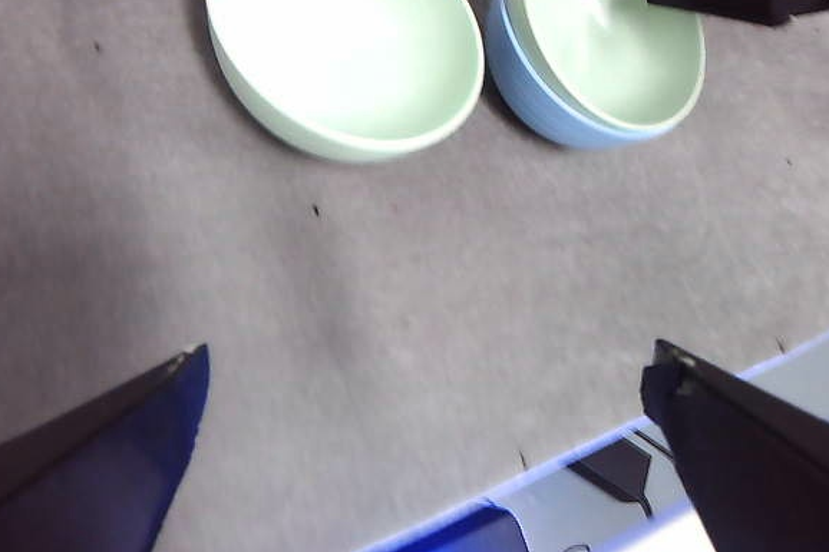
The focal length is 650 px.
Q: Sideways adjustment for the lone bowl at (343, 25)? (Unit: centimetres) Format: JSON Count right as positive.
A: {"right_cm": -4.9}
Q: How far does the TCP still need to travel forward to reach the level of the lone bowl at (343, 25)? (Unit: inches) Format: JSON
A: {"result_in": 10.4}
